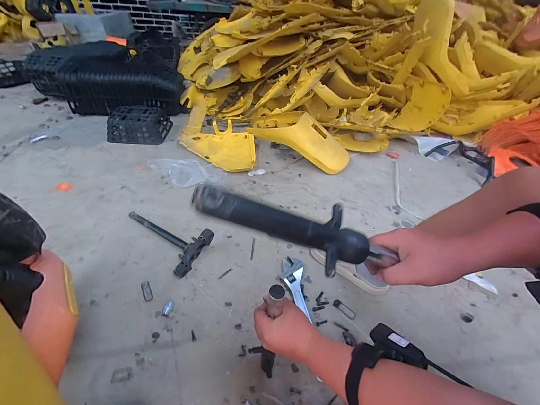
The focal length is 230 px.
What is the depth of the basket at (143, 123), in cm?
133.4
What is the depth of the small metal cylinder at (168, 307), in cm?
67.6
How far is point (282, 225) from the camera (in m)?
0.243
